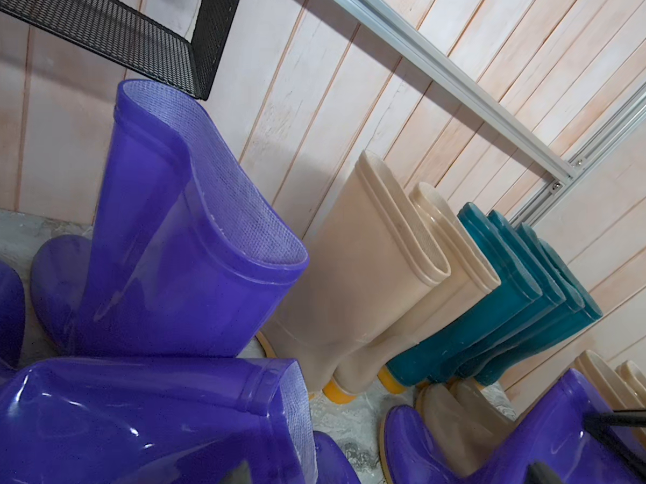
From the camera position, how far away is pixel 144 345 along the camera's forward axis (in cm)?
24.7

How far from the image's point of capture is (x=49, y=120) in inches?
17.36

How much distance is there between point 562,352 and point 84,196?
33.45 inches

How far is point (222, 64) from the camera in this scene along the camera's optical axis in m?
0.46

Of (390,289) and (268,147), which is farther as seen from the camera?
(268,147)

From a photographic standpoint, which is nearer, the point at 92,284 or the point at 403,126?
the point at 92,284

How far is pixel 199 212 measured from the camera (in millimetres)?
200

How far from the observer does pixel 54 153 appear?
1.515ft

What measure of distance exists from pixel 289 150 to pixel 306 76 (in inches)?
3.81

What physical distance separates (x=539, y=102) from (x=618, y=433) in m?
0.52

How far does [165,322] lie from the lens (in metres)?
0.23

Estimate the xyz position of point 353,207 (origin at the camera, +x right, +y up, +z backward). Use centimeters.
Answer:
(3.4, 3.2, -37.3)

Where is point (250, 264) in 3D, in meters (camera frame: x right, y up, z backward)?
(-0.035, -0.011, -0.192)

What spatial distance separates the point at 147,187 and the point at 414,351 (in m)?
0.39

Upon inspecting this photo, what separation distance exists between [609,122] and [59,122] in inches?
34.16

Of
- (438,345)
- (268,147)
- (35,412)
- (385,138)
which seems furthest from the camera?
(385,138)

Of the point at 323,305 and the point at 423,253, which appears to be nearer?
the point at 423,253

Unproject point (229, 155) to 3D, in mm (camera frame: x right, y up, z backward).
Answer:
(-55, 49, -244)

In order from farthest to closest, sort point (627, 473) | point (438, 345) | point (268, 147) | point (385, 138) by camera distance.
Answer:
point (385, 138)
point (268, 147)
point (438, 345)
point (627, 473)

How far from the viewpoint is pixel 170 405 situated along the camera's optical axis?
223 mm

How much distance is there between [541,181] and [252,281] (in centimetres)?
74.8

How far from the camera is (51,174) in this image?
0.47 m

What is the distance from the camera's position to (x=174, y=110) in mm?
250
